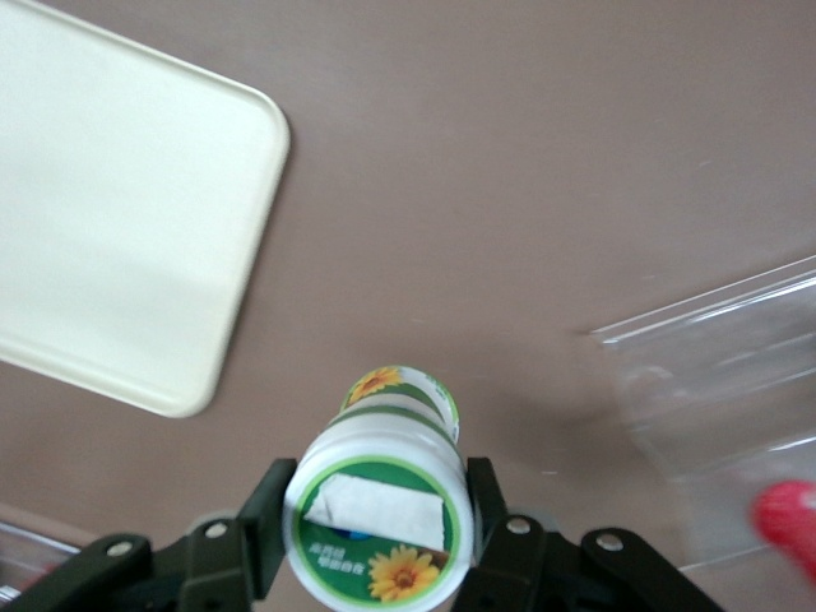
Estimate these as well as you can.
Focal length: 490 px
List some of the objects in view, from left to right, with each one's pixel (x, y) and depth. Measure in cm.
1. white plastic tray: [138, 184]; 37.6 cm
2. clear plastic container: [718, 388]; 40.6 cm

